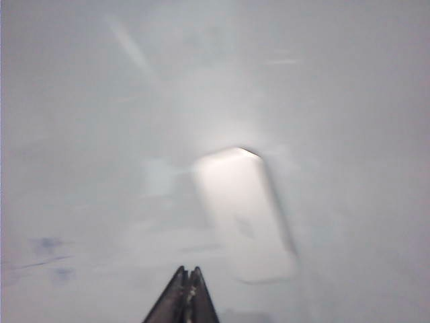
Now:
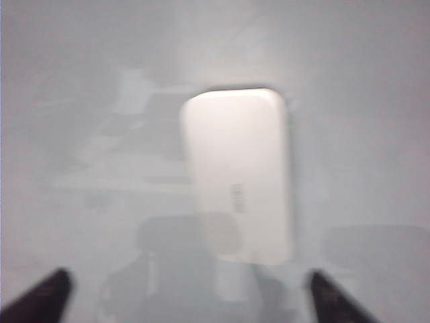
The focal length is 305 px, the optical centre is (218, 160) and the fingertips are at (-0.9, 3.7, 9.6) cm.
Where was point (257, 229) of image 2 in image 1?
[265, 248]
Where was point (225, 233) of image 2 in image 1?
[244, 258]
